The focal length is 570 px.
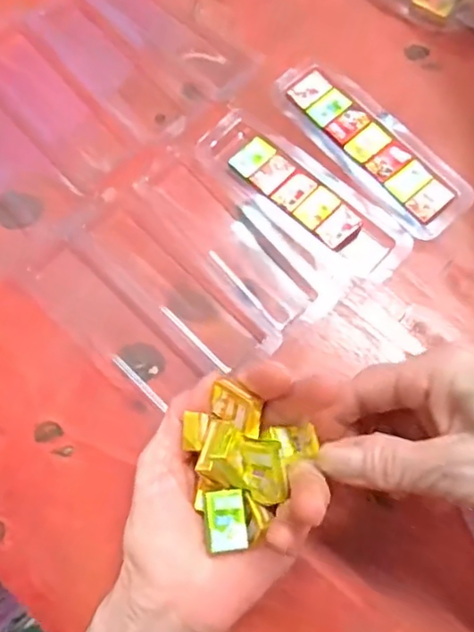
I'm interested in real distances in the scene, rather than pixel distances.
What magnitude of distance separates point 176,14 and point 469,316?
27.6 centimetres

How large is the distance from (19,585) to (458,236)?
0.30 metres

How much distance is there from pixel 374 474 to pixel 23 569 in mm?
189

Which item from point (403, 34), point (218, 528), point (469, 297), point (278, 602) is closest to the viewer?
point (218, 528)

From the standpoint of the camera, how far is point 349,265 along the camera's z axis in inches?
12.96

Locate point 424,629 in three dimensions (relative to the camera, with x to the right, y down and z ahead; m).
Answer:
(0.091, 0.153, 0.273)

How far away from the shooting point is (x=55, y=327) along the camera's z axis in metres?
0.33

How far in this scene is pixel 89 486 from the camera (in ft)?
0.98

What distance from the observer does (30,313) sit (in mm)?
333

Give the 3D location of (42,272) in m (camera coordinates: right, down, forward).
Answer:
(-0.115, -0.026, 0.339)

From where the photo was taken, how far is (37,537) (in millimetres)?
292

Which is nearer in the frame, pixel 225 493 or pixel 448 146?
pixel 225 493

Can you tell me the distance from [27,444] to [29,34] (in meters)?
0.27

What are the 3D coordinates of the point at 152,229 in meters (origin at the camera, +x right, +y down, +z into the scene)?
(-0.051, -0.051, 0.343)

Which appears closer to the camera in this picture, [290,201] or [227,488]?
[227,488]

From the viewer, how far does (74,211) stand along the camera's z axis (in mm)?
350

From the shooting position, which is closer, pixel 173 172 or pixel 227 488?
pixel 227 488

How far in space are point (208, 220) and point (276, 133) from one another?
6.9 centimetres

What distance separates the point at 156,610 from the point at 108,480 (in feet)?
0.25

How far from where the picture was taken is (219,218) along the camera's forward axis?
1.120 feet

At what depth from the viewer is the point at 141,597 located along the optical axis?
0.24 meters

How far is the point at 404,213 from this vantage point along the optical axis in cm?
33.2

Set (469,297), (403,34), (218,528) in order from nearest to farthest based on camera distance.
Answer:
(218,528) < (469,297) < (403,34)
